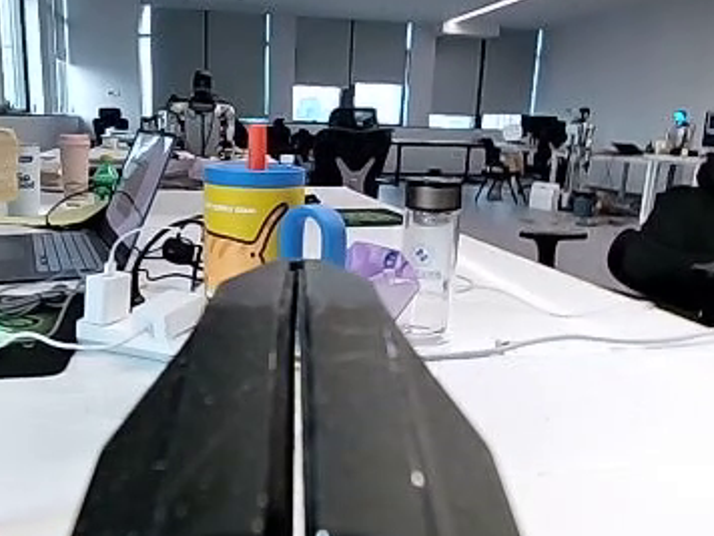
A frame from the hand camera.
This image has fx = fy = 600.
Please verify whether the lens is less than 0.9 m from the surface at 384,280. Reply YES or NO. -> YES
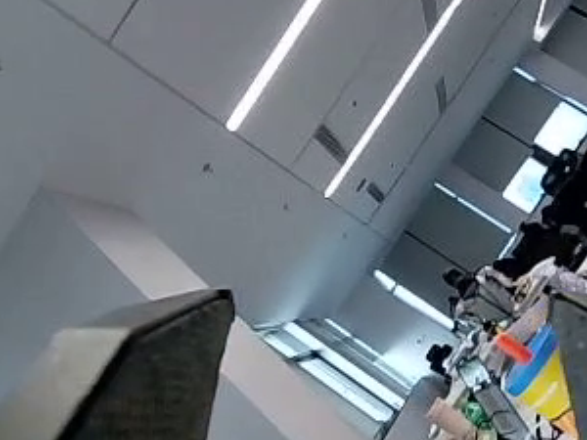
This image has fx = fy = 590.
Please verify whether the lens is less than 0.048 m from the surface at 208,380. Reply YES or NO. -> NO
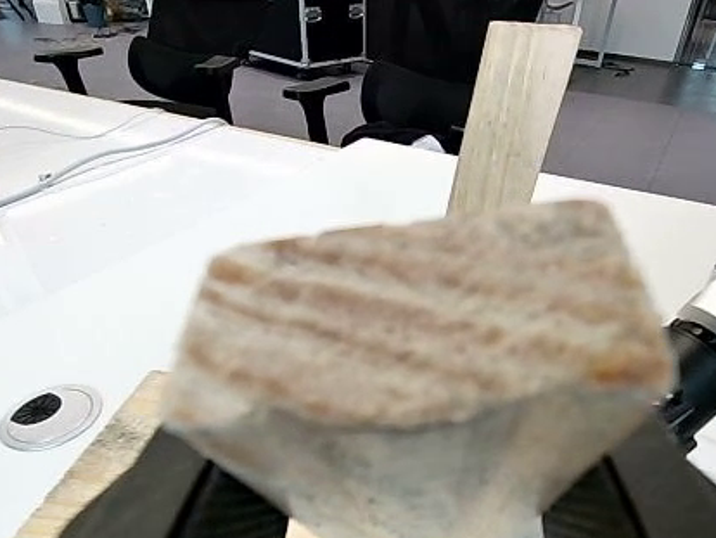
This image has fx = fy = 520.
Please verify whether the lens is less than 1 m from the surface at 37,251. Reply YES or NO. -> YES
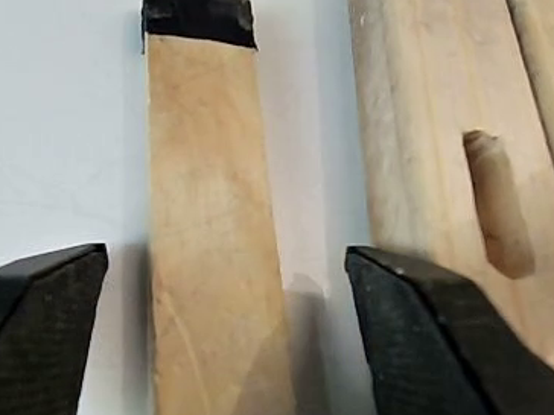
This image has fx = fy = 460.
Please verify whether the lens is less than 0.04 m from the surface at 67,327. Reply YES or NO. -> NO
